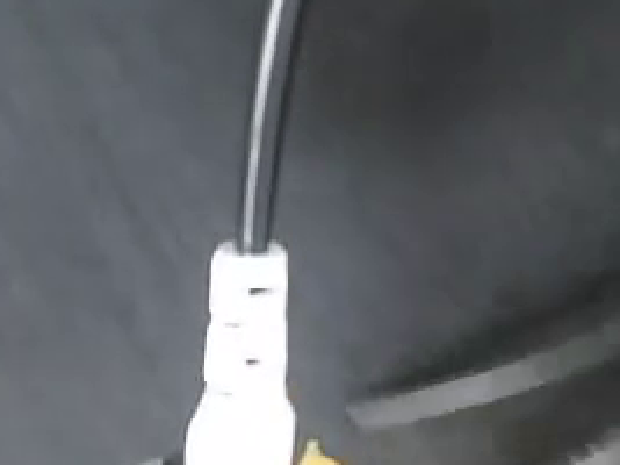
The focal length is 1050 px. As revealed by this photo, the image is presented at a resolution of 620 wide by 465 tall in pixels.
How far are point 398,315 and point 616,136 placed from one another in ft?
0.140

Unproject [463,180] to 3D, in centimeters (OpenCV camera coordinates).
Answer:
(2.3, -0.8, 15.9)

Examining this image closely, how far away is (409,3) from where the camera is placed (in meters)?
0.144

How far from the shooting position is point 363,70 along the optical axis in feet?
0.487

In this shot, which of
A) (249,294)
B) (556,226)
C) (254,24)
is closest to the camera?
(249,294)

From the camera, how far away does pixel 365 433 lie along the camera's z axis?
0.611ft

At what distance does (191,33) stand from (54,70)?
0.020 metres

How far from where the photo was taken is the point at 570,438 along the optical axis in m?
0.190

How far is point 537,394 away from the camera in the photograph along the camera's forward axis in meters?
0.184

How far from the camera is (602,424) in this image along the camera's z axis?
0.189 metres

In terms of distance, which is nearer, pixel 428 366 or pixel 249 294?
pixel 249 294

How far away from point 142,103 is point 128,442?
0.216ft

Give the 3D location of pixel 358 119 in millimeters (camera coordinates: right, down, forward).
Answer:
(7, -16, 153)

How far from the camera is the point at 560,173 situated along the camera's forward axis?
0.525 ft

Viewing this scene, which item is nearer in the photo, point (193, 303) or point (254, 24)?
point (254, 24)

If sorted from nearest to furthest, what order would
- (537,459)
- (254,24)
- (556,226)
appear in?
1. (254,24)
2. (556,226)
3. (537,459)

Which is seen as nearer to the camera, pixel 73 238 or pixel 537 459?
pixel 73 238

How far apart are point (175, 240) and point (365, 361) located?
40 millimetres

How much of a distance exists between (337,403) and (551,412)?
38 millimetres

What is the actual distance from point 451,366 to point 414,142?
4.4cm

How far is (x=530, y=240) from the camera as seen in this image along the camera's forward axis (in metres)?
0.166

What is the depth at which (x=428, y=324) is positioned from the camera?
0.174 metres

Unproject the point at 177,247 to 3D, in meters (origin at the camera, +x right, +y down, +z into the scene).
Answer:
(-0.020, 0.002, 0.162)
